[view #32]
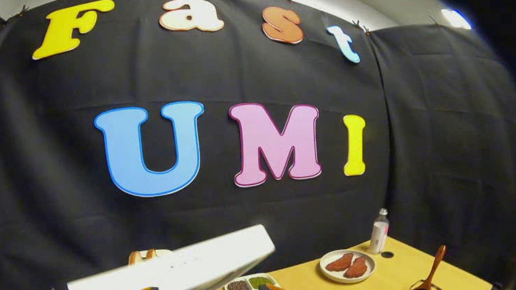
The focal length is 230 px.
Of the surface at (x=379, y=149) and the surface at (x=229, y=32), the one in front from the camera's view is the surface at (x=229, y=32).
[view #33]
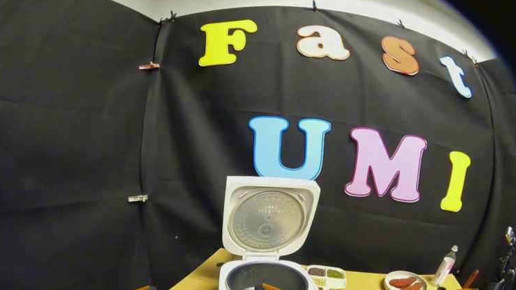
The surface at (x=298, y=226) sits 54.7 centimetres from the camera.
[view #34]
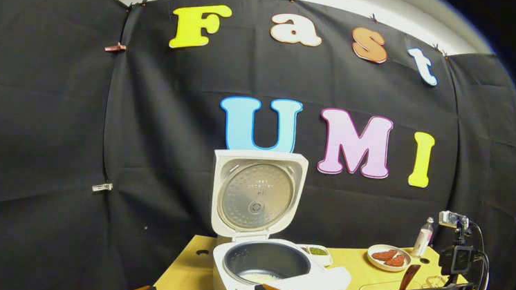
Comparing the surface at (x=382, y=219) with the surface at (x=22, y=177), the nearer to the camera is the surface at (x=22, y=177).
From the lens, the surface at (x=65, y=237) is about 49.5 centimetres away.
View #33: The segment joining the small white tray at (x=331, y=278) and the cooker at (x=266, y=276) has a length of 33.2 centimetres.
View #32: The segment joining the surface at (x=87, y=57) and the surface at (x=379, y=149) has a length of 130.4 centimetres.
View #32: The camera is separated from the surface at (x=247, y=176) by 69.6 centimetres.
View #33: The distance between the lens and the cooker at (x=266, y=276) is 50.6 centimetres.
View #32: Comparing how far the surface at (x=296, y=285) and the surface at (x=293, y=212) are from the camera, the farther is the surface at (x=293, y=212).
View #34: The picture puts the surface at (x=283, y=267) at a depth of 48.9 centimetres.
